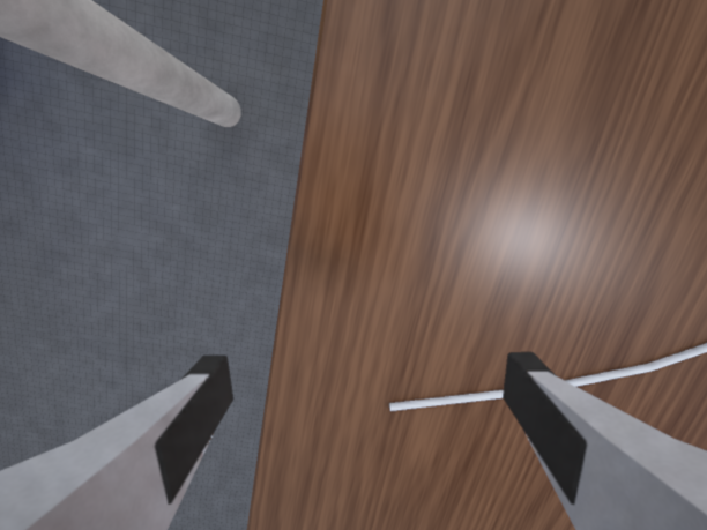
> Taking the point at (478, 252) as the reference, how far behind it is the point at (245, 386) in depth in centimeters? Just the number.
105.0
> Distance of the point at (416, 313) from the lens in centimeters? Just the number.
16.9
> What depth does the camera see the point at (685, 368) at in centimeters? Just the number.
18.0
> Compared with the point at (327, 162), is the point at (282, 241) closer to the camera?
No.
